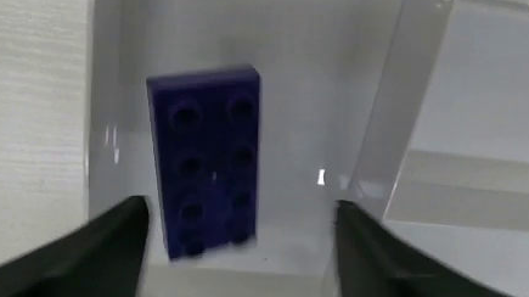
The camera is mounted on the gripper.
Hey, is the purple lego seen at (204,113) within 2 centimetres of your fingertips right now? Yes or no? no
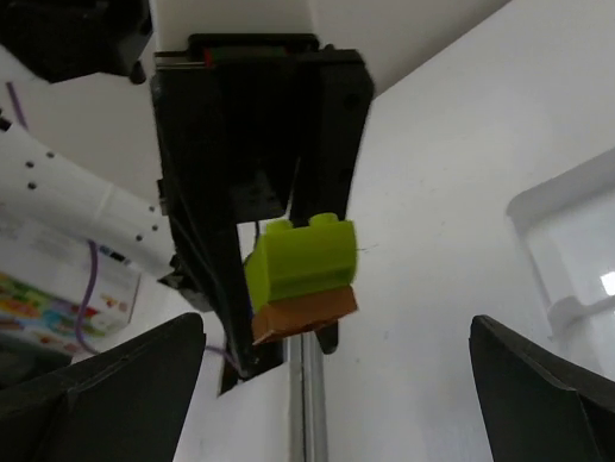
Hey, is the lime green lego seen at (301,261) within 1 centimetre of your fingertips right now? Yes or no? no
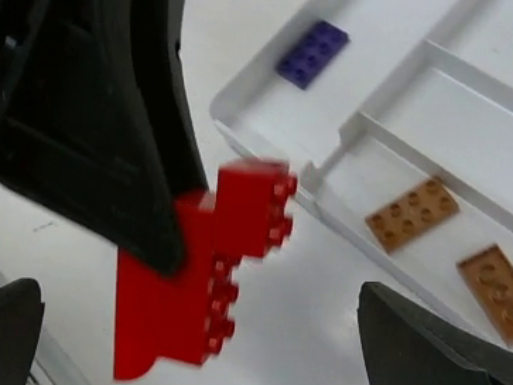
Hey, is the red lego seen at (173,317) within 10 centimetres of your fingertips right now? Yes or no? yes
